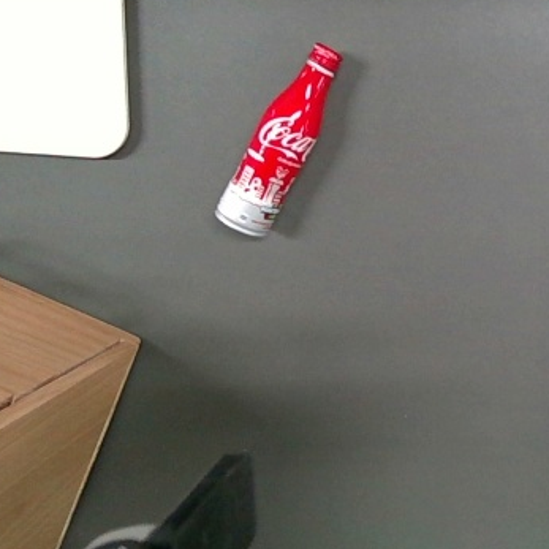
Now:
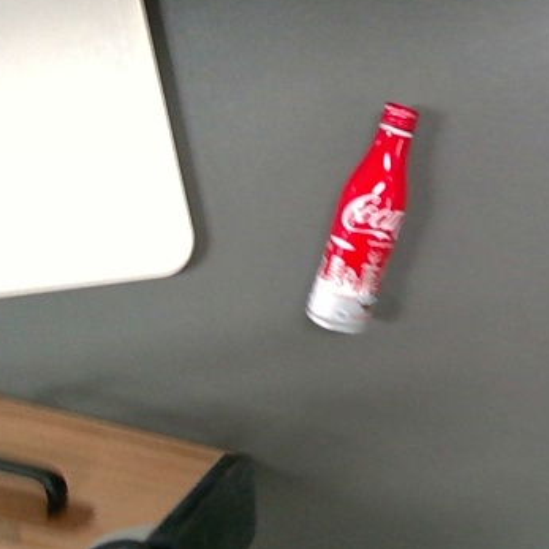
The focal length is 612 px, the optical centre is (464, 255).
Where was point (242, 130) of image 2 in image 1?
[189, 43]
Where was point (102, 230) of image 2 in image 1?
[45, 106]
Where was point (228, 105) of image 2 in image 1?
[180, 18]
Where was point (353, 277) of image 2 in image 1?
[259, 186]
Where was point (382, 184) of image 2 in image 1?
[299, 111]
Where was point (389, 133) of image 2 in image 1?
[314, 69]
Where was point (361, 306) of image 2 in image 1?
[262, 212]
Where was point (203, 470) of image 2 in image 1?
[96, 337]
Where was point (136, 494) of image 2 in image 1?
[30, 339]
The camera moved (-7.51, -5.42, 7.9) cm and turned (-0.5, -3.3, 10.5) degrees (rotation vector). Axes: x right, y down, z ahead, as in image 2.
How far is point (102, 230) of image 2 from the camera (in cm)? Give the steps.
Same point in image 1: (45, 106)
Lens distortion: too large to triangulate
Estimated depth ≈ 52.3 cm
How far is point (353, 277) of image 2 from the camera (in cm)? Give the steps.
Same point in image 1: (259, 186)
Lens distortion: small
Without the rotation = (259, 186) rotated by (0.5, 3.3, -10.5) degrees = (288, 217)
Shift in x = 288 - 353 = -65 px
Pixels from centre = 288 - 464 = -176 px
Depth = (focal length * move right - pixels from centre * move ahead) / shift = (612 * (-7.51) - (-176) * 7.9) / (-65) = (-4596.12 - (-1390.4)) / (-65) = -3205.72 / (-65) = 49.3 cm
